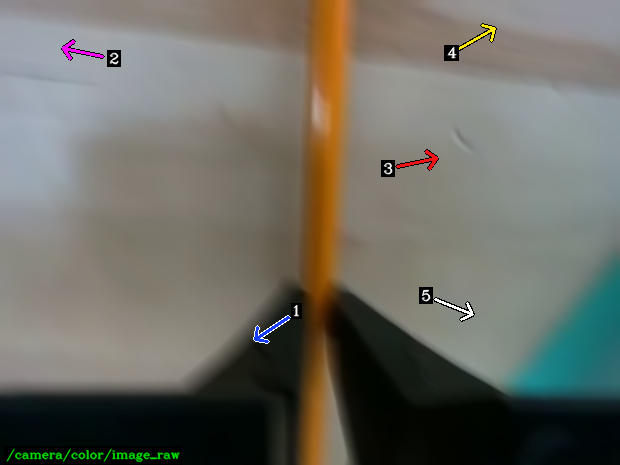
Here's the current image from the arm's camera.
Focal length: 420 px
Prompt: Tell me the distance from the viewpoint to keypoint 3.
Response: I'd say 10.7 cm.

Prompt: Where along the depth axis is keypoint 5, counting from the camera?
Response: Estimated at 12.4 cm.

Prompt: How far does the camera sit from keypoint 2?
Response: Close to 9.0 cm.

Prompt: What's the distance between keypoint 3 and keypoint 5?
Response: About 4.8 cm apart.

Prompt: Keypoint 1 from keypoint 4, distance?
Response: roughly 8.6 cm

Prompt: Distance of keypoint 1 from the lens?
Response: Roughly 7.5 cm.

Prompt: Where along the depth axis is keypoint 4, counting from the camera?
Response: Close to 9.7 cm.

